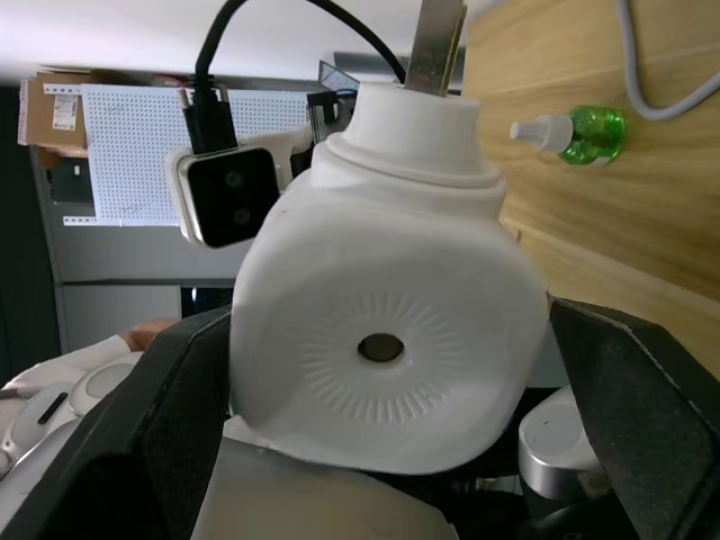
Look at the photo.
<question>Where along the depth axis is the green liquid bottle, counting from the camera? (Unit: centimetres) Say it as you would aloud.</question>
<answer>Thirty-three centimetres.</answer>
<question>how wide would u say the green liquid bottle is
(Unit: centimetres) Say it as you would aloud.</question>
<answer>Four centimetres.</answer>
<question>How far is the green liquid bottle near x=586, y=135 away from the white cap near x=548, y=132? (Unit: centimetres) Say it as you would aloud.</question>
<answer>Three centimetres.</answer>
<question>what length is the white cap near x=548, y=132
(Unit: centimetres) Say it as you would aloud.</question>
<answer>Five centimetres.</answer>
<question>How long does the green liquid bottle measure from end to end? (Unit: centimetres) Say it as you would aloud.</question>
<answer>Eight centimetres.</answer>
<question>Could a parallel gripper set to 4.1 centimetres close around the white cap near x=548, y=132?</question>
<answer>Yes.</answer>
